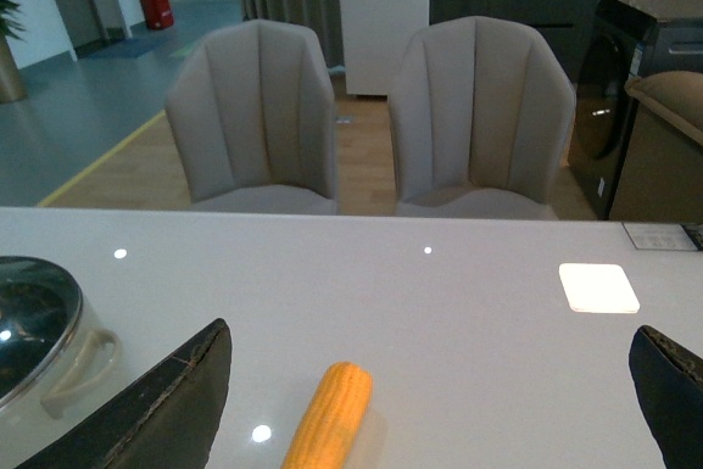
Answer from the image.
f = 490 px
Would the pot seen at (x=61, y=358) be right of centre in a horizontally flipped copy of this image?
yes
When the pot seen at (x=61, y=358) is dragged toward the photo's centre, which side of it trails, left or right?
left
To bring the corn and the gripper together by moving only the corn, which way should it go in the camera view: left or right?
right
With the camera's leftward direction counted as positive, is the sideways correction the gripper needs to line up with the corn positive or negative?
positive
